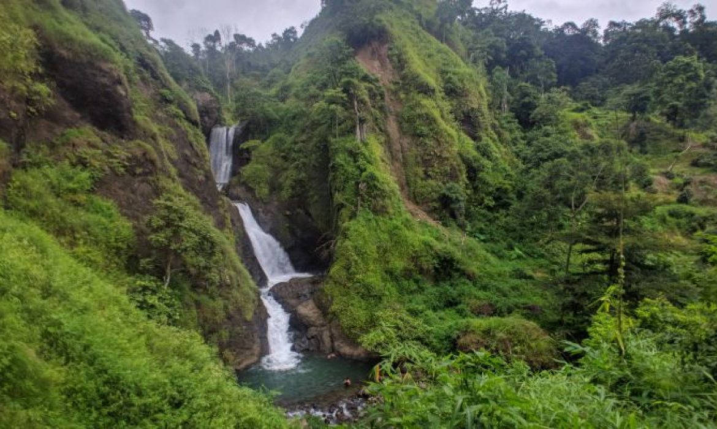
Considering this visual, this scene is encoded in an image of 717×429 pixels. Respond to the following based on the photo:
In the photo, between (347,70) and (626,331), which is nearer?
(626,331)

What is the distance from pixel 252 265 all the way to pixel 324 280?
5353mm

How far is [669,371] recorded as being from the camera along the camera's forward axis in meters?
3.34

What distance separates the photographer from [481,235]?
28281mm

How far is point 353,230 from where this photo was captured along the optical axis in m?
23.0

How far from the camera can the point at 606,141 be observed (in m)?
26.9

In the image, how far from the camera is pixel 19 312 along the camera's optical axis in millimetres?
6832

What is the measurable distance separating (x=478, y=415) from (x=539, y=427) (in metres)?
0.38

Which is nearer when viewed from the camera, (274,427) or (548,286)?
(274,427)

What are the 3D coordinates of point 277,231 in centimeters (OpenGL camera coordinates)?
(-621, -135, -2878)

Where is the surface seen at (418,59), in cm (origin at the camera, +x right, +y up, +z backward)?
(596, 1544, -3725)

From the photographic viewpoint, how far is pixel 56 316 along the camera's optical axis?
7.24 meters

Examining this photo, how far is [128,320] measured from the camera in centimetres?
980

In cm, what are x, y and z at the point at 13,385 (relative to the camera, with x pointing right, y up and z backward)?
(-504, -249, -546)

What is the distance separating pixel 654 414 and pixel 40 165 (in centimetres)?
1710

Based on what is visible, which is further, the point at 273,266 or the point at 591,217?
the point at 273,266

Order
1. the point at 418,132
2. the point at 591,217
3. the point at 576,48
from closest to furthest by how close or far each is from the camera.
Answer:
the point at 591,217, the point at 418,132, the point at 576,48

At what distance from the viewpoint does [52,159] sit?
13.5 meters

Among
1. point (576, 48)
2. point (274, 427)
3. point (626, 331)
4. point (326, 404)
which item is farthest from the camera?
point (576, 48)

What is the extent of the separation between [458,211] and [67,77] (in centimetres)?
2417

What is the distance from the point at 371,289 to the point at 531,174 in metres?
19.4

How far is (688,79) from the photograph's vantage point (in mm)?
39094

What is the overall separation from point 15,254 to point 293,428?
7.33 meters
